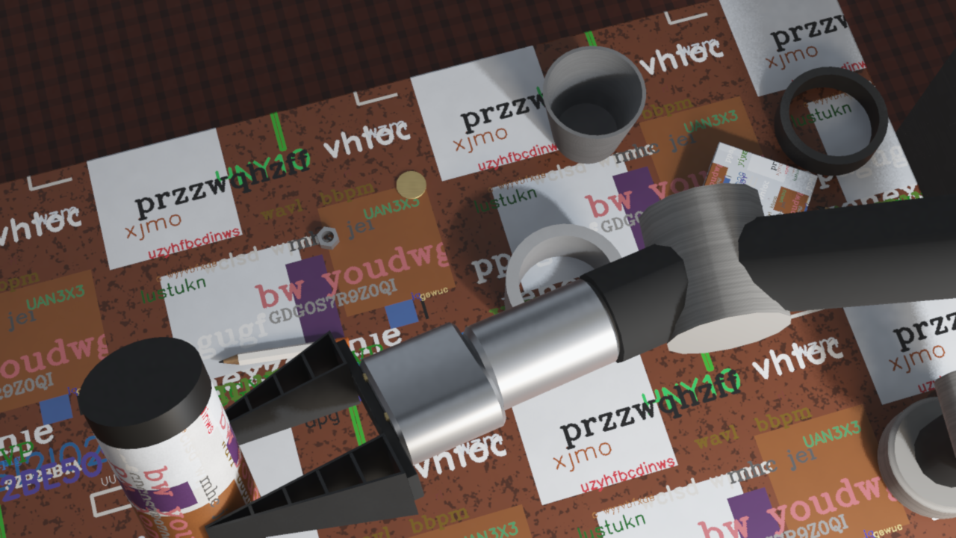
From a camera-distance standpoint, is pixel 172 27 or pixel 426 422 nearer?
pixel 426 422

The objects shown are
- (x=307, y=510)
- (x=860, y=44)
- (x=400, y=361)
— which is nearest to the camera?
(x=307, y=510)

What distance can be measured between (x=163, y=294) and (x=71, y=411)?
4.61 inches

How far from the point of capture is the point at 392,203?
3.658ft

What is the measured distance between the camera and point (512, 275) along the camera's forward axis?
1.044 metres

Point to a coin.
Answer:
(411, 185)

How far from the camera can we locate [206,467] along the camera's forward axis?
2.080 ft

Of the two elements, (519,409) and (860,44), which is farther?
(860,44)

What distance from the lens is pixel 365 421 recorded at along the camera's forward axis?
105.3 cm

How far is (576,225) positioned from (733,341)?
33.2cm

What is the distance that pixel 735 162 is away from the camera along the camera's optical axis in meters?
1.100

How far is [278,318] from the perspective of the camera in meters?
1.081

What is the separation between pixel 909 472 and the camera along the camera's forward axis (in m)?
1.007

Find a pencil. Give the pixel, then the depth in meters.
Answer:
[269, 354], 1.061 meters

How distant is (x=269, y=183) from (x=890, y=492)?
561 millimetres

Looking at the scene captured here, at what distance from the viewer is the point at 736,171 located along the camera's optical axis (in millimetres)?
1098

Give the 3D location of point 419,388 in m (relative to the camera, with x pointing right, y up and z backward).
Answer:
(-0.030, -0.061, -0.682)

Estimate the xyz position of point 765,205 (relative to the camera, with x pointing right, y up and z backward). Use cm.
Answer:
(23.6, 5.2, -108.8)

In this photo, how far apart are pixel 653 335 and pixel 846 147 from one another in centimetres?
50.2
